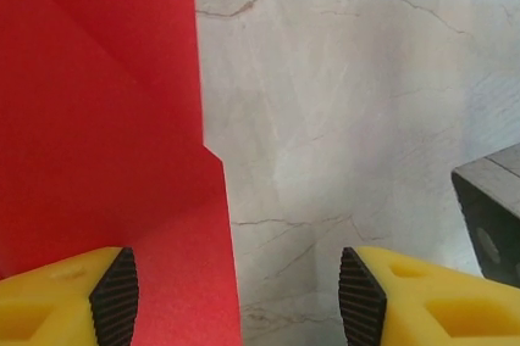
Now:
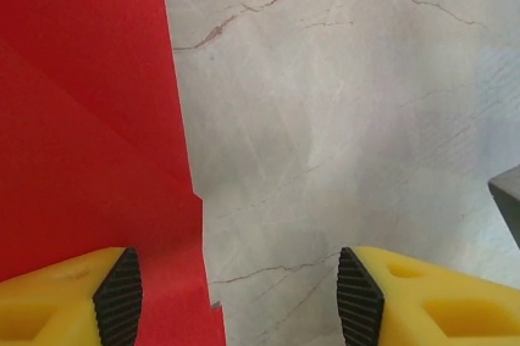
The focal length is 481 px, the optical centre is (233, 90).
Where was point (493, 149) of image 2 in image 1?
[475, 151]
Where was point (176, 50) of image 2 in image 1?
[217, 17]
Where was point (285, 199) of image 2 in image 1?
[292, 160]
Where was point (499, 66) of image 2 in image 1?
[484, 75]
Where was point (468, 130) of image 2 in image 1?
[452, 129]
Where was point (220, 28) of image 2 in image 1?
[251, 3]
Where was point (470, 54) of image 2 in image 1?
[458, 59]
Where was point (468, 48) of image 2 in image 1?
[456, 53]
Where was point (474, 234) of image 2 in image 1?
[453, 227]
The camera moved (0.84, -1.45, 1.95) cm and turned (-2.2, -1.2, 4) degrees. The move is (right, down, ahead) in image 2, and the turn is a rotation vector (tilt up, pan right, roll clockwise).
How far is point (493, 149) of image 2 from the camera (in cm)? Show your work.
Same point in image 1: (475, 151)
Lens distortion: small
With the camera's turn undone = (475, 151) rotated by (2.2, 1.2, -4) degrees = (490, 115)
Parallax in y = 115 - 149 = -34 px
Pixels from centre = 115 - 90 = 25 px
Depth = (focal length × move down - pixels from centre × move ahead) / parallax = (481 × (-1.45) - 25 × 1.95) / (-34) = (-697.45 - 48.75) / (-34) = -746.2 / (-34) = 21.9 cm
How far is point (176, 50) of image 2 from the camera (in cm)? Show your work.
Same point in image 1: (217, 17)
Lens distortion: small
With the camera's turn undone = (217, 17) rotated by (2.2, 1.2, -4) degrees = (221, -1)
Parallax in y = -1 - 50 = -51 px
Pixels from centre = -1 - 90 = -91 px
Depth = (focal length × move down - pixels from centre × move ahead) / parallax = (481 × (-1.45) - (-91) × 1.95) / (-51) = (-697.45 - (-177.45)) / (-51) = -520 / (-51) = 10.2 cm
